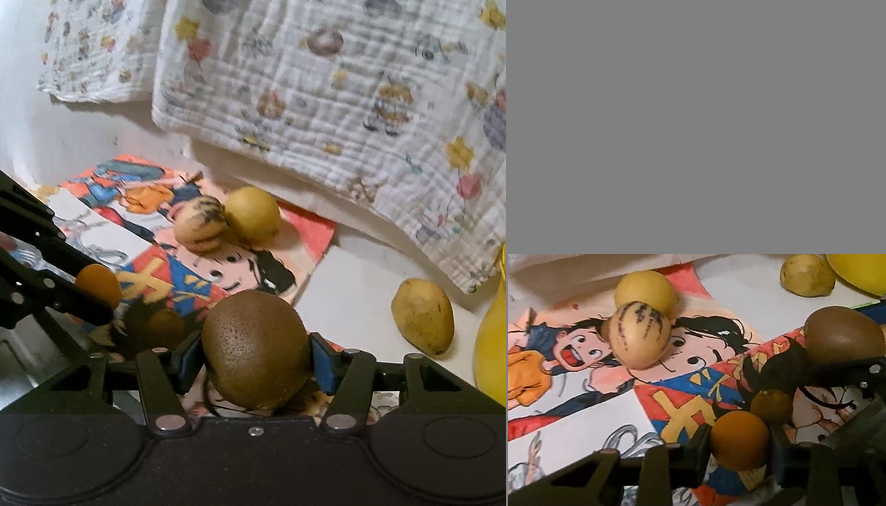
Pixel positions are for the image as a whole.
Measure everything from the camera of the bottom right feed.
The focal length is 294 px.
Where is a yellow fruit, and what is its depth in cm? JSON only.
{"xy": [647, 293], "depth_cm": 25.5}
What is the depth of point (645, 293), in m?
0.254
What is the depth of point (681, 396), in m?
0.219
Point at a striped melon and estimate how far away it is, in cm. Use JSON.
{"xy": [640, 338], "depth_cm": 21.4}
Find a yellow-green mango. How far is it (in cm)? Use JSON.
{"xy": [806, 273], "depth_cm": 33.2}
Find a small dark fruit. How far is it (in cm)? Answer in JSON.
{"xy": [770, 405], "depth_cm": 19.9}
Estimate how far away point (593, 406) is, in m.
0.199
